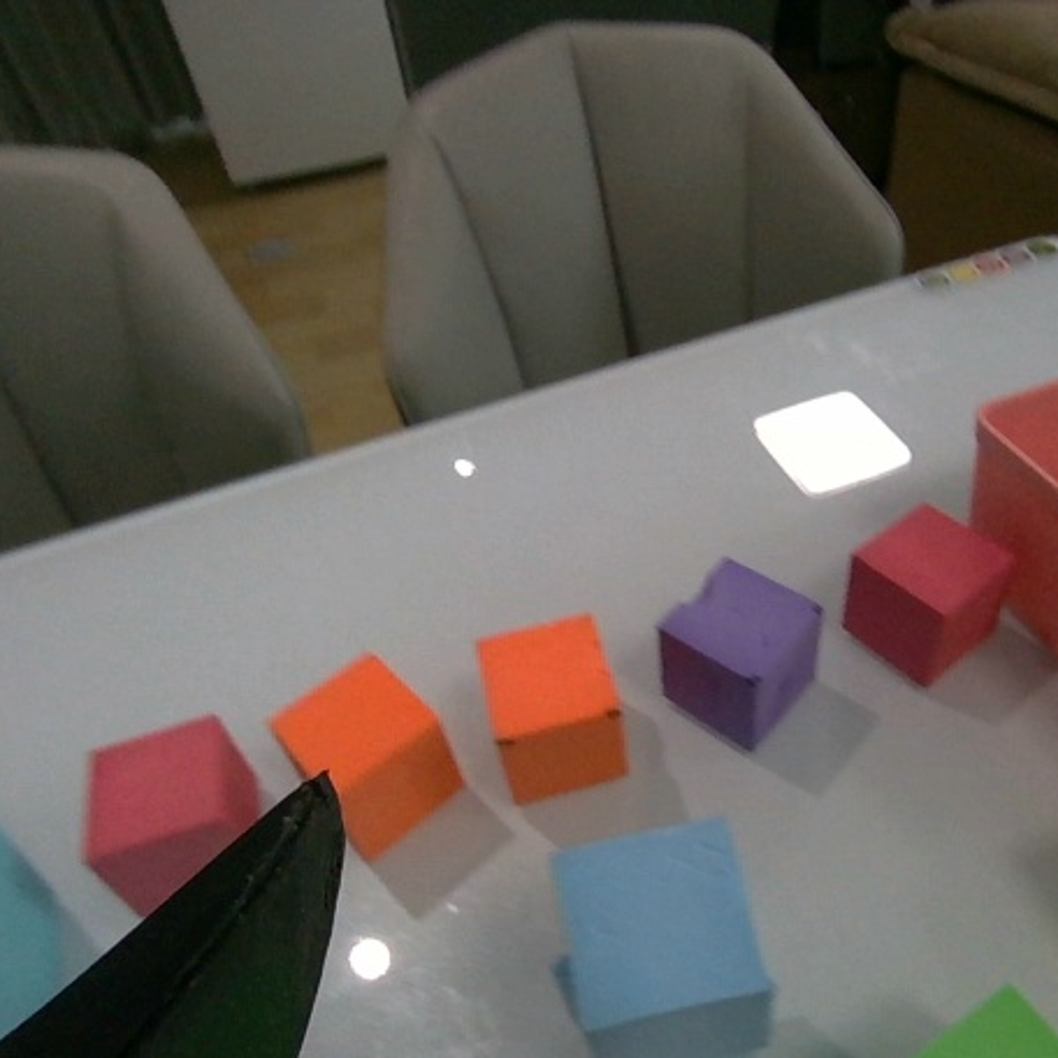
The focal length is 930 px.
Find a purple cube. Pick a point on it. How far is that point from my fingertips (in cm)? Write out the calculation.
Where the fingertips would meet: at (690, 765), depth ~ 10.2 cm
Purple cube: at (741, 643), depth ~ 43.9 cm
Ahead = object depth - fingertip depth = 43.9 - 10.2 = 33.7 cm
Right of the fingertips ~ 5.4 cm
Down from the fingertips ~ 1.4 cm
Total distance = sqrt(ahead**2 + right**2 + down**2) = sqrt(33.7**2 + 5.4**2 + 1.4**2) = 34.2 cm
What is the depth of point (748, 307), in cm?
89.2
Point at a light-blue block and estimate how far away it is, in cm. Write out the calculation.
Position in the image: (669, 987)
Edge pixels: (567, 975), (753, 926)
Size in the image = sqrt((753 - 567)**2 + (975 - 926)**2) = 192 px
Actual size ~ 6.1 cm
Distance = focal length * actual size / size in the image = 930 * 6.1 / 192 = 29.5 cm
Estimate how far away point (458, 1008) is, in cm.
39.4
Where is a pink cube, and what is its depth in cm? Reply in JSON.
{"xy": [175, 790], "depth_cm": 40.3}
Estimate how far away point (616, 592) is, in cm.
55.1
